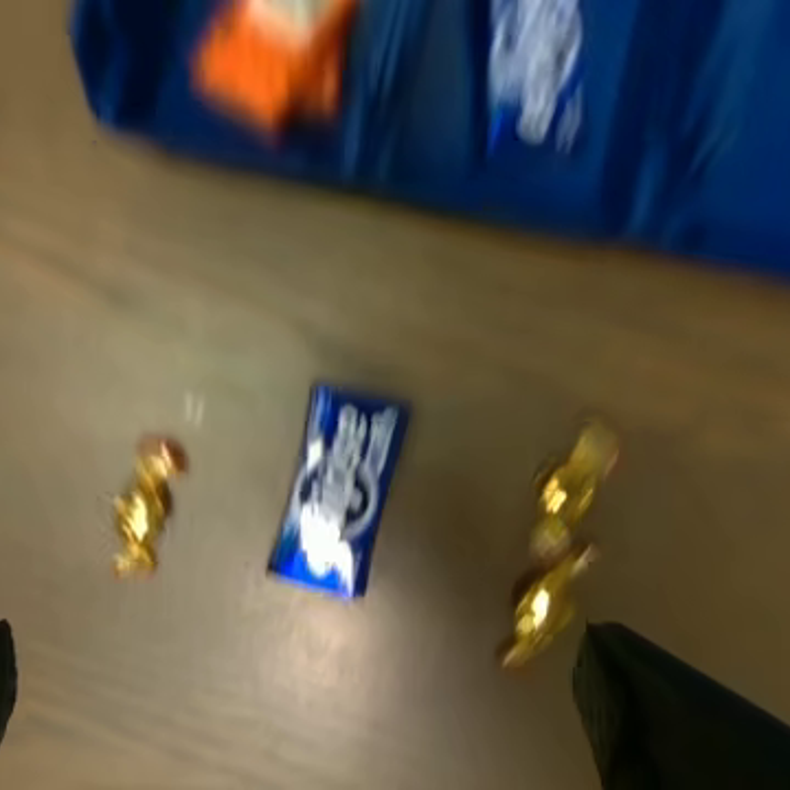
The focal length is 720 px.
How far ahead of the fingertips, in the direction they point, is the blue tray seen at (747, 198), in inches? 8.2 inches.
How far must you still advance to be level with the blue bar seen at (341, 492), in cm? 14.3 centimetres.
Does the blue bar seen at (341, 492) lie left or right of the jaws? Right.
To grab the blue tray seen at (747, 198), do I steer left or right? Right.
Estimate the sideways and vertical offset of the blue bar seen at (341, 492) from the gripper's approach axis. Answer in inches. 0.4 inches to the right; 3.2 inches down.
